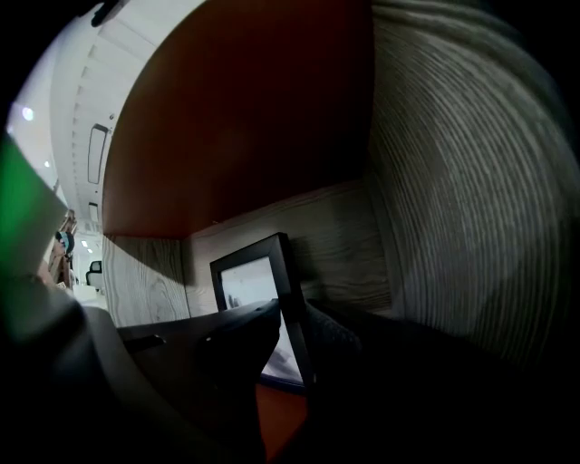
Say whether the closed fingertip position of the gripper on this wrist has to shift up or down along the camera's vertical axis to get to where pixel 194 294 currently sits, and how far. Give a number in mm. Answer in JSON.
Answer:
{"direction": "down", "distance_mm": 50}

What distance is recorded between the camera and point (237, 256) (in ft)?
0.42

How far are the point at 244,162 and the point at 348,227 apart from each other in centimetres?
9.3

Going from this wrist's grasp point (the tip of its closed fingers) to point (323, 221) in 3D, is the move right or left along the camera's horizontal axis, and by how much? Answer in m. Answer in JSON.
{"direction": "right", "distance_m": 0.036}

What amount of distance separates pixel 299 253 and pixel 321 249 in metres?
0.02

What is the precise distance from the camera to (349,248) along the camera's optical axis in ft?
0.36

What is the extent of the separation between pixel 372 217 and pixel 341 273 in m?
0.05

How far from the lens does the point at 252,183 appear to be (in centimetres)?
9.9

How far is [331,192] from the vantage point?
0.12 metres

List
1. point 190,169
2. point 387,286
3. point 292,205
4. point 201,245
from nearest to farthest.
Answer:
1. point 190,169
2. point 387,286
3. point 292,205
4. point 201,245

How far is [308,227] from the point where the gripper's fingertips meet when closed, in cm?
6.5

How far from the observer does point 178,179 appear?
7.3 centimetres

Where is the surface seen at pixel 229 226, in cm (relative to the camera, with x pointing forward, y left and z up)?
(16.4, 7.7, 0.8)

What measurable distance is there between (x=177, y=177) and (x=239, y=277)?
0.336 feet

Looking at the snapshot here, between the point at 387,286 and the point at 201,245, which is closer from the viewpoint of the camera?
the point at 387,286

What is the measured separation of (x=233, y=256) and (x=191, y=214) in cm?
6.5

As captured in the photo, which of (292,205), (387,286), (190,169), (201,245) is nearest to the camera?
(190,169)

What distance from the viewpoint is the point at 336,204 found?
11.7 cm

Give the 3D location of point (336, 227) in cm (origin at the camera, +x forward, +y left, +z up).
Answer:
(11.5, -4.0, 0.5)

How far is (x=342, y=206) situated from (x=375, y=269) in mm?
61

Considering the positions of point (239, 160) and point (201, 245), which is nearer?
point (239, 160)

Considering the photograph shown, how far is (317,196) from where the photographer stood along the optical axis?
0.407 ft

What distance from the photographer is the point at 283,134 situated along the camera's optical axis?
2.34 inches

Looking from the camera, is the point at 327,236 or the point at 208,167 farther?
the point at 327,236

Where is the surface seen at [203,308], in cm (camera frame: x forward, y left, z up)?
(17.7, 13.7, -11.9)

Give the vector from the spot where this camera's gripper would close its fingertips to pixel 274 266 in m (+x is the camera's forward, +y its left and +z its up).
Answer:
(0.003, 0.007, 0.025)

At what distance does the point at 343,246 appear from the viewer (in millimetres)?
111
